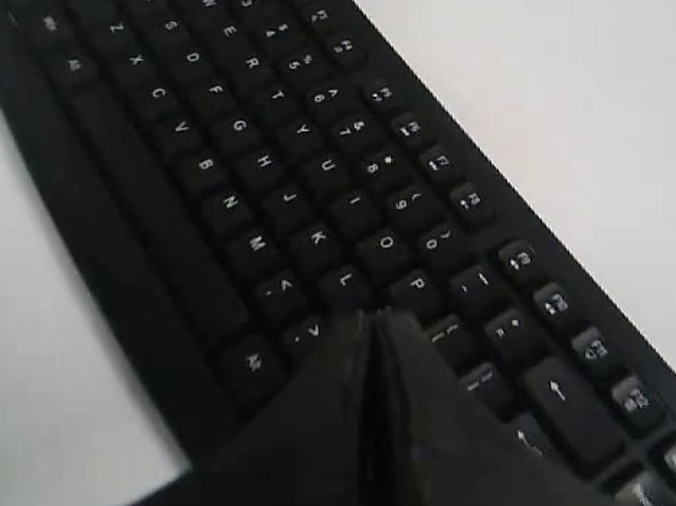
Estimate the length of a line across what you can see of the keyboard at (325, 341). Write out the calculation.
True span ≈ 14.0 cm
Edge pixels: (191, 457), (508, 185)
Span in pixels = √((508 - 191)² + (457 - 185)²) = 418 px
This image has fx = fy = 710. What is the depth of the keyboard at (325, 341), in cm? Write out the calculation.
Distance from the camera = focal length · true span / span in pixels = 710 · 14.0 / 418 = 23.8 cm
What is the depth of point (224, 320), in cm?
22.8
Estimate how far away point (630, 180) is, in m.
0.271
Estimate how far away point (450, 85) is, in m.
0.298
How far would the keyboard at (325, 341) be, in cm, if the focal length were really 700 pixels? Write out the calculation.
Distance from the camera = focal length · true span / span in pixels = 700 · 14.0 / 418 = 23.4 cm
